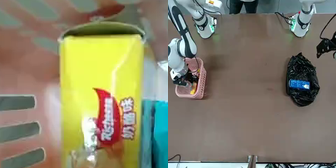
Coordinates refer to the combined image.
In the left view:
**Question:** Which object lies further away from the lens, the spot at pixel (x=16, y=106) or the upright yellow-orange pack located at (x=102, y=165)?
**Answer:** Farther: the spot at pixel (x=16, y=106)

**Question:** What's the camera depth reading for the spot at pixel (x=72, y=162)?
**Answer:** Estimated at 0.124 m.

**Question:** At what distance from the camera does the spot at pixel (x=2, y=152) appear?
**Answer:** Roughly 0.173 m from the viewpoint.

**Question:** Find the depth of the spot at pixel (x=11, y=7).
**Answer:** Close to 0.127 m.

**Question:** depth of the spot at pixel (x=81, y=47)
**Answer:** The camera is 0.127 m from the spot at pixel (x=81, y=47).

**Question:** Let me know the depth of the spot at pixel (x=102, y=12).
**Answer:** Its depth is about 0.140 m.

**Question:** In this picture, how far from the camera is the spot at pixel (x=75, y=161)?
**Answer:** Roughly 0.124 m from the viewpoint.

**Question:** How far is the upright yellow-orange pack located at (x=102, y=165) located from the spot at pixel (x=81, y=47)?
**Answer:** I get 0.045 m.

